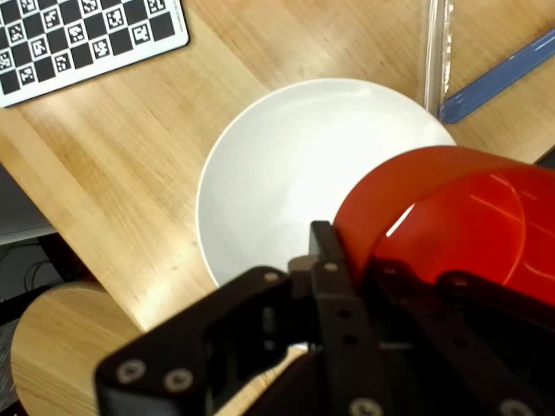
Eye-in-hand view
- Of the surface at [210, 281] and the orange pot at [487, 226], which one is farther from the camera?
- The surface at [210, 281] is further away.
